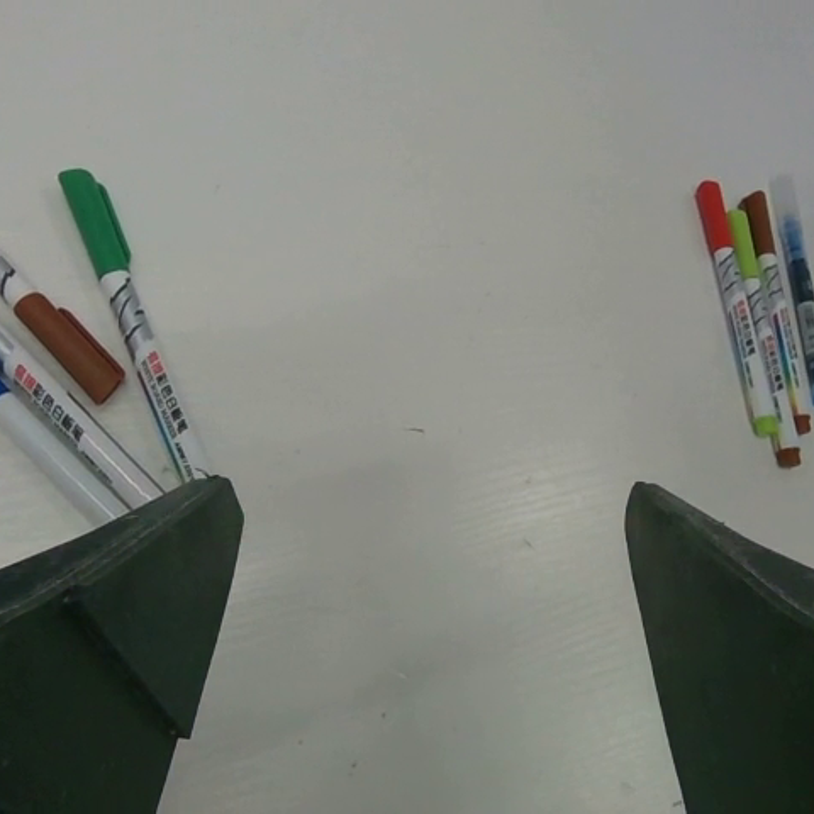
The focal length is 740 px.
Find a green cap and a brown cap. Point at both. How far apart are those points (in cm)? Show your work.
Green cap: pixel (85, 194), depth ≈ 25.4 cm
Brown cap: pixel (65, 338), depth ≈ 23.5 cm
Gap across the image ≈ 5.2 cm
Depth gap = 25.4 - 23.5 = 1.9 cm
Distance = √(gap across the image² + depth gap²) = √(5.2² + 1.9²) = 5.5 cm
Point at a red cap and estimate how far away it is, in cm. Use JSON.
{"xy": [709, 190], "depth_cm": 38.8}
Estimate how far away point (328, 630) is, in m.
0.245
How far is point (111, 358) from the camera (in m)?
0.243
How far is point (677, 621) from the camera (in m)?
0.114
